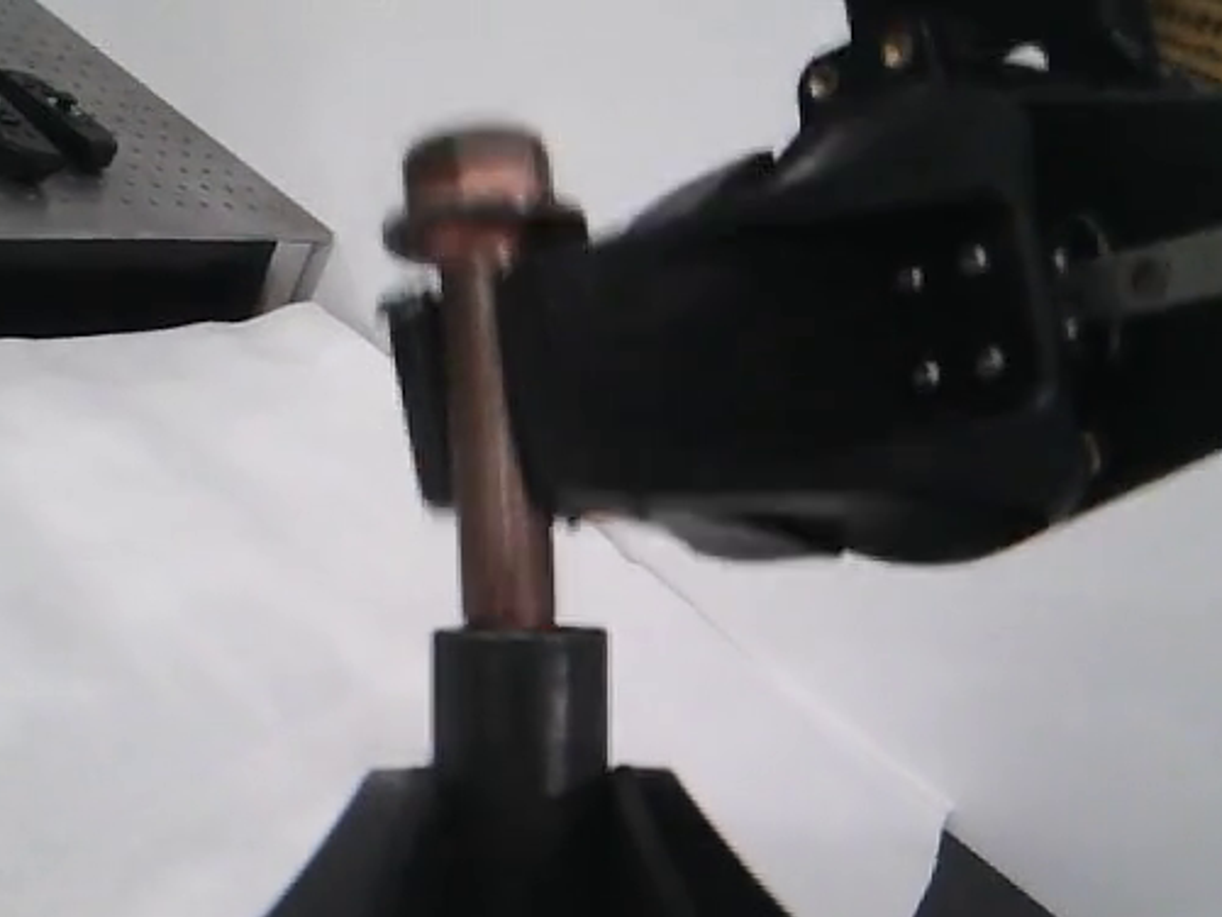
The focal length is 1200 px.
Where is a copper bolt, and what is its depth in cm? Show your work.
Location: (489, 169)
Edges: (479, 130), (479, 625)
Size in pixels = 625 - 130 = 495 px
True size ~ 4.9 cm
Distance = focal length * true size / size in pixels = 1200 * 4.9 / 495 = 11.9 cm
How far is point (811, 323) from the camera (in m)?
0.135
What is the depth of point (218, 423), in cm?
76.5
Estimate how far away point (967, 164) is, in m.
0.131
